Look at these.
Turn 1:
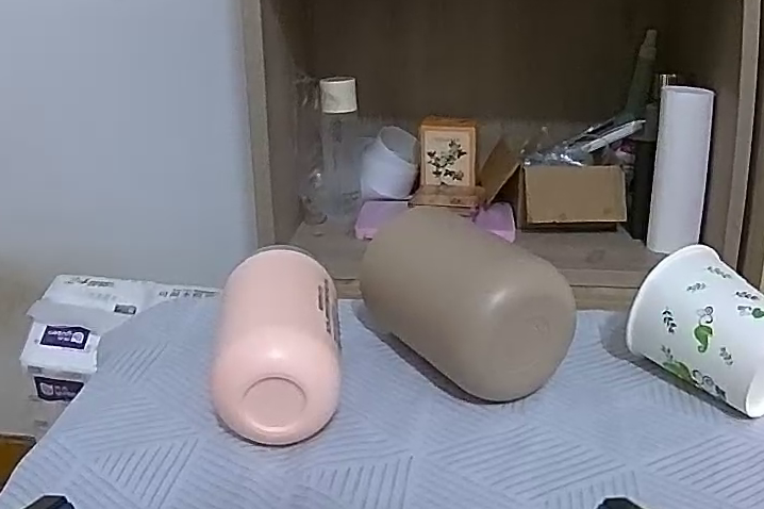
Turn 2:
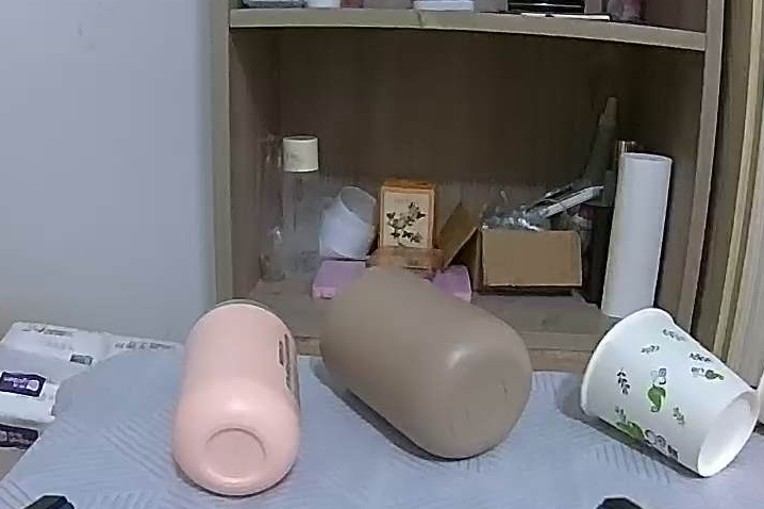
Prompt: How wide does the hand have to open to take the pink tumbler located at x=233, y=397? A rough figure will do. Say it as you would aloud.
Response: Six centimetres

